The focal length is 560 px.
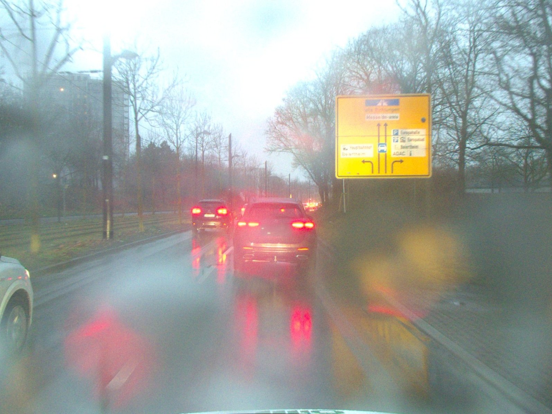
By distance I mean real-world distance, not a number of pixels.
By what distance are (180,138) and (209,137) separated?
9.74m

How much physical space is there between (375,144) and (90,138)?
29.8 metres

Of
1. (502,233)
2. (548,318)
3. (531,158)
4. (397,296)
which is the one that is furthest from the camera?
(502,233)

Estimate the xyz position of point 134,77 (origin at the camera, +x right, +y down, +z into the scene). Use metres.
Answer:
(-6.32, -5.53, 24.80)

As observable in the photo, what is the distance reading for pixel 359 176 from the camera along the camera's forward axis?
20.8 m

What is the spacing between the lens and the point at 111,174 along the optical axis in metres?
19.2

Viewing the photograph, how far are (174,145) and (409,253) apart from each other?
22571mm

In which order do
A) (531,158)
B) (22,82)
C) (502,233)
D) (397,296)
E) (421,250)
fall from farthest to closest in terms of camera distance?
1. (502,233)
2. (531,158)
3. (421,250)
4. (22,82)
5. (397,296)

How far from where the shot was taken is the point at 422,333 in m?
20.6

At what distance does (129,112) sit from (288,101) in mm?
7895

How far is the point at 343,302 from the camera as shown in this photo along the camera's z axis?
11256 mm

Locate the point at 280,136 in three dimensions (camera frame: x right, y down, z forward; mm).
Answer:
(162, -2554, 21010)

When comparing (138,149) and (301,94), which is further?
(138,149)

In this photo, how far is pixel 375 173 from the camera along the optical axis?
817 inches

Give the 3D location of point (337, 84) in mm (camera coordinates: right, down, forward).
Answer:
(2292, -4345, 20670)

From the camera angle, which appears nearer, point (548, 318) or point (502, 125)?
point (548, 318)

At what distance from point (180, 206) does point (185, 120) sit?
16.2ft

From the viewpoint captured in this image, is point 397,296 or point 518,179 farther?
point 518,179

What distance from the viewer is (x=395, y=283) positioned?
34.8ft

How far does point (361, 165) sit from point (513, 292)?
39.2 feet

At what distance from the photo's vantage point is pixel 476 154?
20.1m

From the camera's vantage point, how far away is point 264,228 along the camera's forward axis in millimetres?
11469

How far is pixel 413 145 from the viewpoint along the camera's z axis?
67.6 feet
